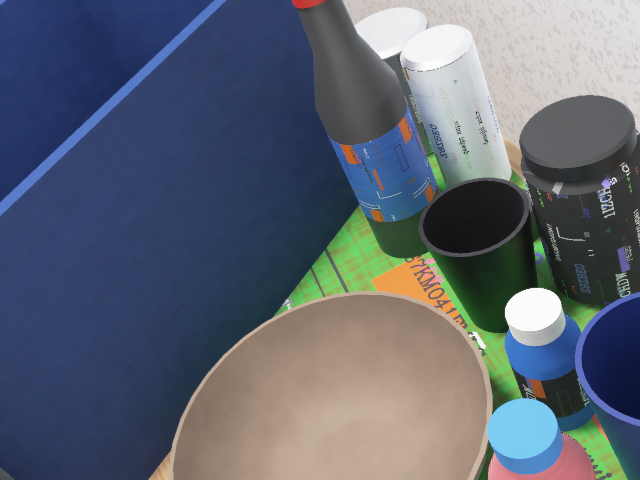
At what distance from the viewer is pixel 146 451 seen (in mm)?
574

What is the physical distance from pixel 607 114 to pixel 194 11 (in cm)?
37.3

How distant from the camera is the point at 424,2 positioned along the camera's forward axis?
64.29 inches

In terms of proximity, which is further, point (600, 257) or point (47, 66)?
point (47, 66)

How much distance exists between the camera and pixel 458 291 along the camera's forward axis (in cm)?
53.5

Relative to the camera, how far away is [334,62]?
1.767ft

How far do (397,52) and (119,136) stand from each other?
0.807ft

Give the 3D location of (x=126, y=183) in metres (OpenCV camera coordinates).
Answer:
(-0.121, -0.035, 0.521)

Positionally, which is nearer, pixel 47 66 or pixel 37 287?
pixel 37 287

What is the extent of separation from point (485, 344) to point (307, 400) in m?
0.125

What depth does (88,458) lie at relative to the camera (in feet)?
1.760

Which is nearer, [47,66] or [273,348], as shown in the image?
[273,348]

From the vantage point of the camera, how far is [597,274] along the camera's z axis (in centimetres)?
51.5

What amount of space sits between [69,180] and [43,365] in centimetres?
11.2

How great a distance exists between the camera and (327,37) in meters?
0.528

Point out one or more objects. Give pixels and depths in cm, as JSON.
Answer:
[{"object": "bottle", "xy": [546, 356], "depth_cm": 44.7}, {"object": "jar", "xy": [586, 195], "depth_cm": 47.1}]

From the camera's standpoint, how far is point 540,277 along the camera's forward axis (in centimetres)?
57.7

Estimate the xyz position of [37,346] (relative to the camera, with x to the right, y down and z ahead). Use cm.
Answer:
(-16.8, 6.3, 49.3)
